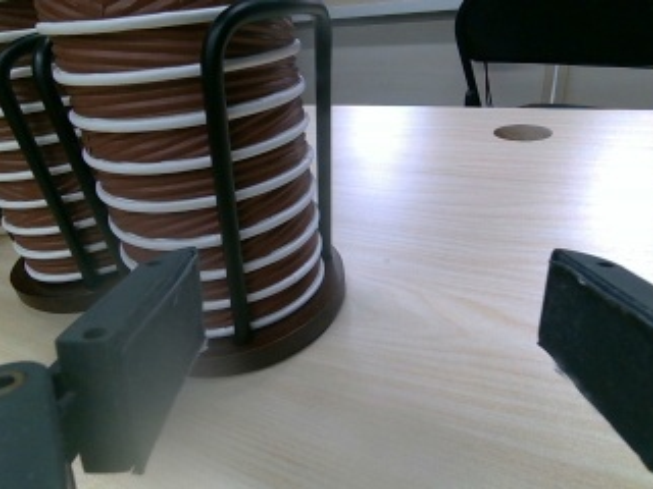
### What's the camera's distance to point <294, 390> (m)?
0.173 meters

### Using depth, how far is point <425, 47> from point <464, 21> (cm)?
59.4 centimeters

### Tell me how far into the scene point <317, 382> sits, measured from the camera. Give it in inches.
6.9 inches

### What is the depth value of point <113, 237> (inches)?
7.6 inches

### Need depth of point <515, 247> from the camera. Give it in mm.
242 millimeters

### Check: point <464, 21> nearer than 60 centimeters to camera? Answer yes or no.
no

